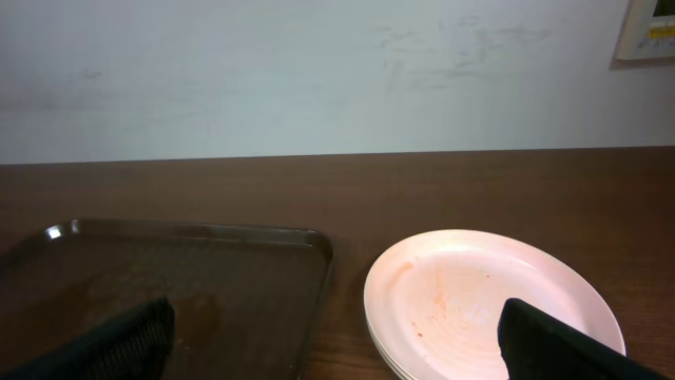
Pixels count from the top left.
For alignment with the top plate @ 486,299, the direction of travel is right.
Moving straight along its axis, the tool tip reaches the level of the top plate @ 486,299 after 16.0 cm.
